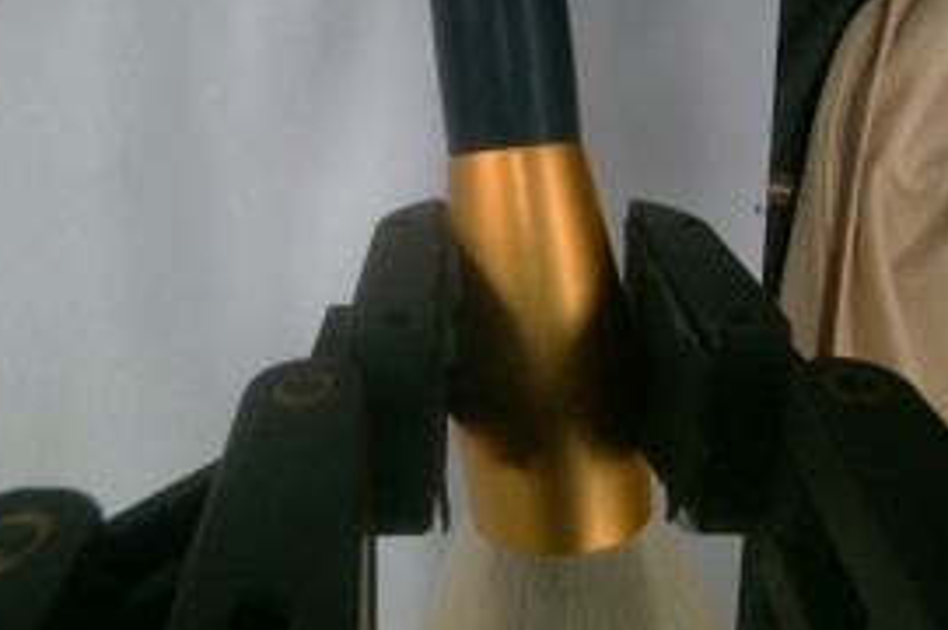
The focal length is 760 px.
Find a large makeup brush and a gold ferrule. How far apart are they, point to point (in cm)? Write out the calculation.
Large makeup brush: at (564, 474), depth ≈ 8.0 cm
Gold ferrule: at (543, 376), depth ≈ 8.0 cm
Difference across the image ≈ 1.1 cm
Depth difference = 8.0 - 8.0 = 0.0 cm
Total distance = √(difference across the image² + depth difference²) = √(1.1² + 0.0²) = 1.1 cm
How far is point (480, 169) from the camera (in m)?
0.077
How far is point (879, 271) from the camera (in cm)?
25.9
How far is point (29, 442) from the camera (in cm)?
16.2
